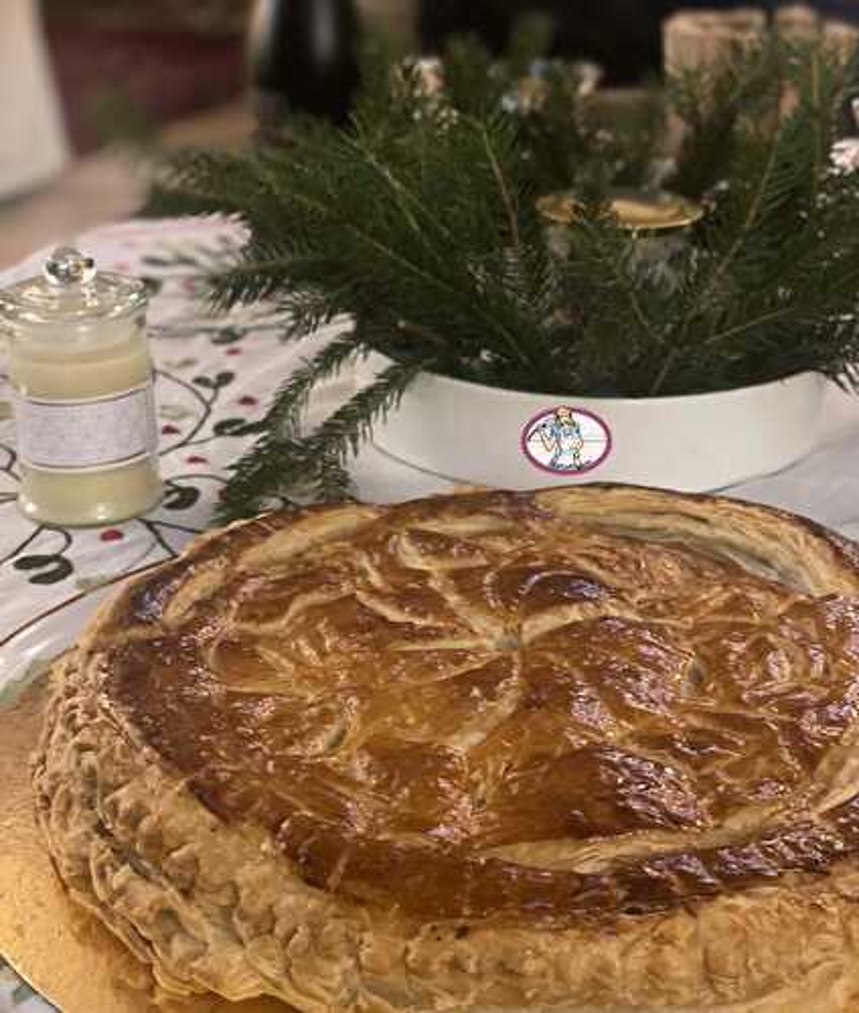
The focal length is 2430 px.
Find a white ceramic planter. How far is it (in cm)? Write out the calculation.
Pixel: (602, 432)
Opposite edges: (375, 432), (817, 436)
Size in pixels = sqrt((817 - 375)^2 + (436 - 432)^2) = 442 px
Actual size ≈ 21.9 cm
Depth = focal length * actual size / size in pixels = 2430 * 21.9 / 442 = 120.4 cm
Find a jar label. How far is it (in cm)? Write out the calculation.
Pixel: (88, 430)
Opposite edges: (19, 436), (157, 424)
Size in pixels = sqrt((157 - 19)^2 + (436 - 424)^2) = 139 px
Actual size ≈ 6.7 cm
Depth = focal length * actual size / size in pixels = 2430 * 6.7 / 139 = 117.1 cm
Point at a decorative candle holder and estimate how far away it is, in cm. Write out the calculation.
Pixel: (639, 219)
Opposite edges: (537, 209), (687, 236)
Size in pixels = sqrt((687 - 537)^2 + (236 - 209)^2) = 152 px
Actual size ≈ 8.0 cm
Depth = focal length * actual size / size in pixels = 2430 * 8.0 / 152 = 127.9 cm
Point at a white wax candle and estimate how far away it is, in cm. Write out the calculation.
Pixel: (86, 422)
Opposite edges: (80, 325), (92, 523)
Size in pixels = sqrt((92 - 80)^2 + (523 - 325)^2) = 198 px
Actual size ≈ 9.7 cm
Depth = focal length * actual size / size in pixels = 2430 * 9.7 / 198 = 119.0 cm
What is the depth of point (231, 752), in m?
0.916
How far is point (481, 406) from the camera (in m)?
1.201
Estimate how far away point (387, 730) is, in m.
0.927
